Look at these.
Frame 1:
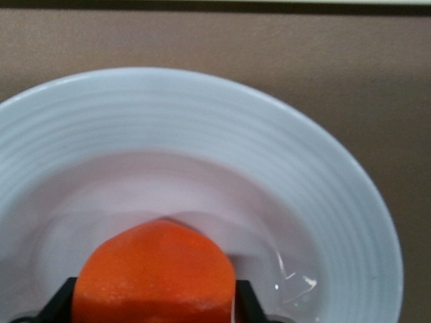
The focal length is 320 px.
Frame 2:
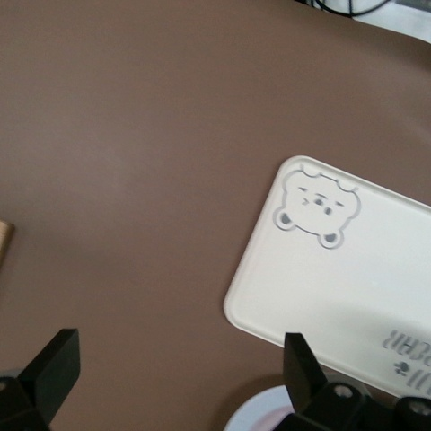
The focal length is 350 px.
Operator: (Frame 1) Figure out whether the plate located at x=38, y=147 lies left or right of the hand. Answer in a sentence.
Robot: Compared with the jaws, the plate located at x=38, y=147 is off to the left.
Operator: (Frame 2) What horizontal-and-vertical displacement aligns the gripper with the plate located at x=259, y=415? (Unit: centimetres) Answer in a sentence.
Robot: To line the gripper up with the plate located at x=259, y=415, it should move 8.6 cm right and 23.2 cm down.
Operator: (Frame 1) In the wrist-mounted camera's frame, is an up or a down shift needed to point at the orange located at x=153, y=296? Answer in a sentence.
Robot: In the gripper's camera frame, the direction toward the orange located at x=153, y=296 is up.
